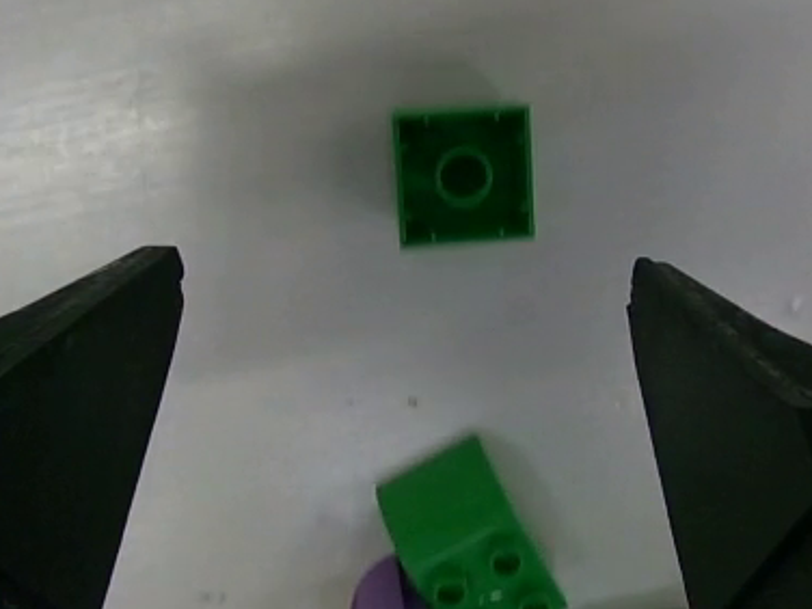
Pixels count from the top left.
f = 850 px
So how far is the small green brick near 465,549 from the green square brick near 465,184?
9.3 cm.
the green square brick near 465,184, width
3.1 cm.
the depth at the green square brick near 465,184?
19.7 cm.
